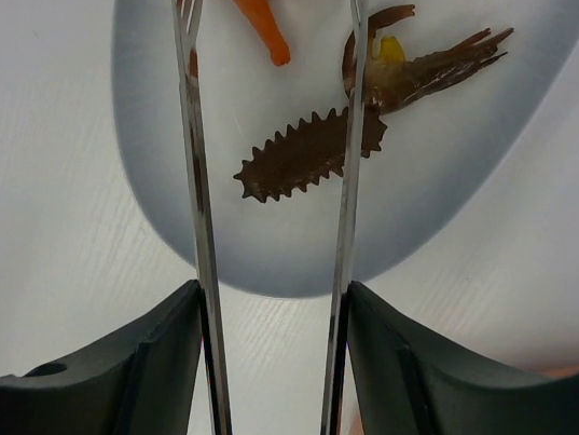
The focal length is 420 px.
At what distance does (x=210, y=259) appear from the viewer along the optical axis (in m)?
0.223

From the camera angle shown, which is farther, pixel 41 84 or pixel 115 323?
pixel 115 323

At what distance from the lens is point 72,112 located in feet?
0.775

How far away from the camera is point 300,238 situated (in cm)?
22.8

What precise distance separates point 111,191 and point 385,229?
15.8 centimetres

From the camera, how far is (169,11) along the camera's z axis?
0.205 m

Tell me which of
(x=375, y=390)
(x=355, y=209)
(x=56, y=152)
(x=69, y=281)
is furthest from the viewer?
(x=69, y=281)

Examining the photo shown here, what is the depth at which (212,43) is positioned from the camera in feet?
0.704

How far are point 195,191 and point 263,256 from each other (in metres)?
0.050

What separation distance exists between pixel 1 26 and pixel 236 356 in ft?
0.762

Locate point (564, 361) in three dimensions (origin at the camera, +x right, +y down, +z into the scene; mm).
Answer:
(160, 84, 245)

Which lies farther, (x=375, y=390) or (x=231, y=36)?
(x=231, y=36)

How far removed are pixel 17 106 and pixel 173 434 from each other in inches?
8.70

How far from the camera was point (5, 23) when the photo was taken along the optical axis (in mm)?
228

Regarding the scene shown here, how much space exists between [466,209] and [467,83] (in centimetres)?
6.6

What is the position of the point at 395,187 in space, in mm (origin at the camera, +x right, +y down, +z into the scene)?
(54, -15, 218)

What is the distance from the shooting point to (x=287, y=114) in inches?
8.61

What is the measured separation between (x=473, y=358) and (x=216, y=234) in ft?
0.538

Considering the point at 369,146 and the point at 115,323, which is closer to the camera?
the point at 369,146

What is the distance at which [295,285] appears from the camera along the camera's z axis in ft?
0.715

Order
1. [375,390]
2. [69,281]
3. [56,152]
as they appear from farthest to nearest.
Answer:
[69,281], [56,152], [375,390]

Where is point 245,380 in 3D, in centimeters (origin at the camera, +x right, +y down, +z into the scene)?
(-2.9, 10.5, 26.8)

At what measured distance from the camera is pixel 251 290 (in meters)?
0.215
